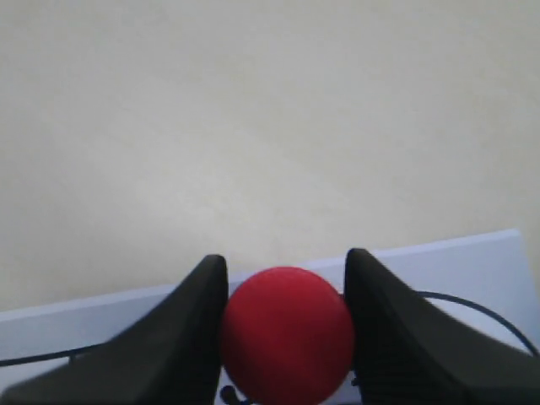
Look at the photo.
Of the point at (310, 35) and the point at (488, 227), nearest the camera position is the point at (488, 227).
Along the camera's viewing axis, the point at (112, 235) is 190 mm out.
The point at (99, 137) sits 204 mm from the camera.
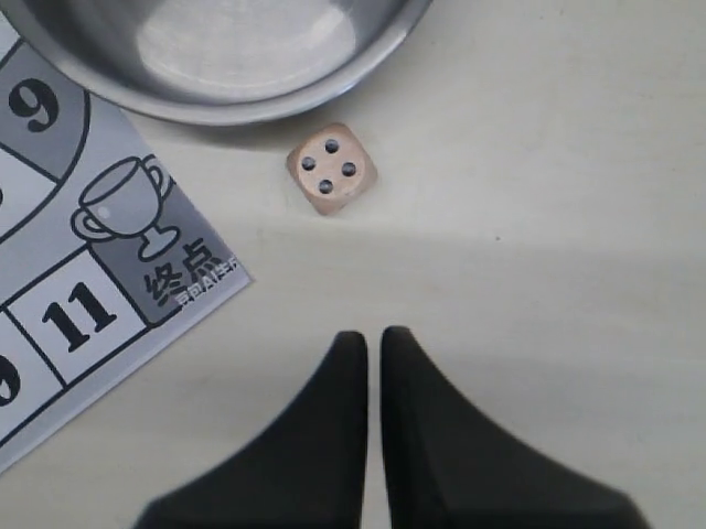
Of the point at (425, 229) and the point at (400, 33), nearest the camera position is the point at (400, 33).
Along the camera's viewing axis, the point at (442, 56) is 243 mm out.
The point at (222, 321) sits 245 mm from the camera.
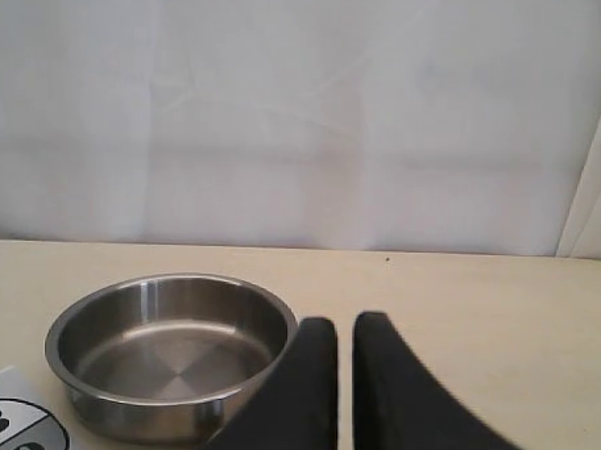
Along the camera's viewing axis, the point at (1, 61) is 660 mm out.
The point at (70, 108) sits 680 mm from the camera.
